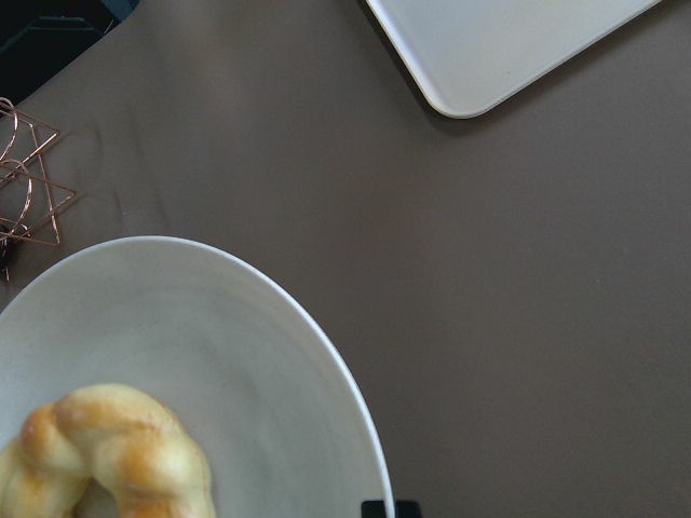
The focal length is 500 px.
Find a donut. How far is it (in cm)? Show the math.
Pixel: (109, 434)
Opposite edges: (107, 384), (107, 490)
Apparent span = 490 − 384 = 106 px
True span ≈ 3.8 cm
Depth = focal length × true span ÷ apparent span = 500 × 3.8 ÷ 106 = 17.9 cm
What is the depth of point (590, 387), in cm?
32.7
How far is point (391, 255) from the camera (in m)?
0.40
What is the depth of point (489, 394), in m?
0.35
